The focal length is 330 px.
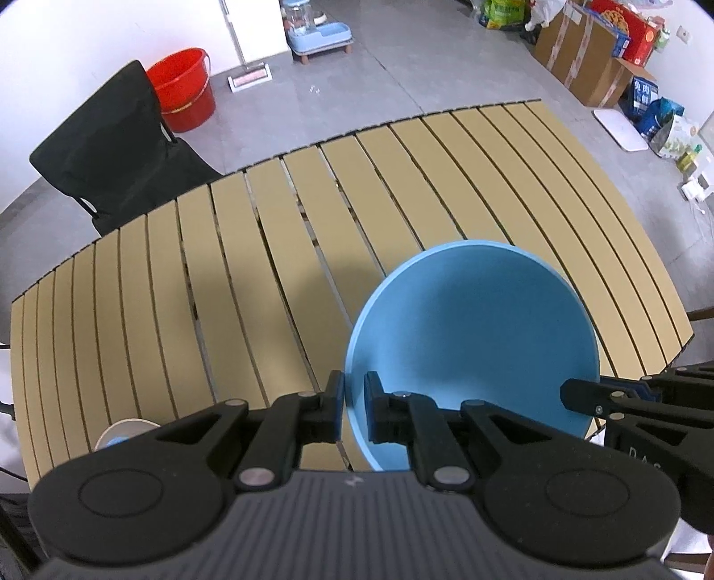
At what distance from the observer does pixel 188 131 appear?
1158mm

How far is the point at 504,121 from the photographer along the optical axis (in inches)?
18.73

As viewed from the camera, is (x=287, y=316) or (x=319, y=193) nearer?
(x=287, y=316)

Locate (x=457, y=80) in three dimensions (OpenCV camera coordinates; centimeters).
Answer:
(45.9, -98.6, 121.4)

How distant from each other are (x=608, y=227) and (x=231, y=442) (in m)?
0.561

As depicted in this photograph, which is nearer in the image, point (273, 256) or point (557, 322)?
point (557, 322)

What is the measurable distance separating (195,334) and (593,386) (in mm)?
396

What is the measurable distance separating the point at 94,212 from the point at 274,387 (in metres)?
0.786

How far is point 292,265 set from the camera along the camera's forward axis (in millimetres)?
396

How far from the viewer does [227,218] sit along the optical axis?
423 millimetres

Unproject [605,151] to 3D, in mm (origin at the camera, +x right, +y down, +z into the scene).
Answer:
(1137, -676, 1088)

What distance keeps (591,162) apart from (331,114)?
3.202 ft

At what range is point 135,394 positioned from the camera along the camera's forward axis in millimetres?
350

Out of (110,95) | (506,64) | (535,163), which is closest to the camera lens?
(535,163)

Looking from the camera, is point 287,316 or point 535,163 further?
point 535,163

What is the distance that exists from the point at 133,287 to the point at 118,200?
51.3 centimetres

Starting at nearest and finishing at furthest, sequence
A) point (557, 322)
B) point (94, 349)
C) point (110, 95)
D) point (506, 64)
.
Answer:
point (557, 322) → point (94, 349) → point (110, 95) → point (506, 64)

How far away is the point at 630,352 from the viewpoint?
1.115 ft

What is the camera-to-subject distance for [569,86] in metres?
1.220

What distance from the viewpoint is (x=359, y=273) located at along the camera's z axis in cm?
39.0

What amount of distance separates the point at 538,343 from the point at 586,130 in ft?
5.182

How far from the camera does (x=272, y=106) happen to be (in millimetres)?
1178

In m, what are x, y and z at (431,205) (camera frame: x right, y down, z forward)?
(0.101, -0.124, 0.418)
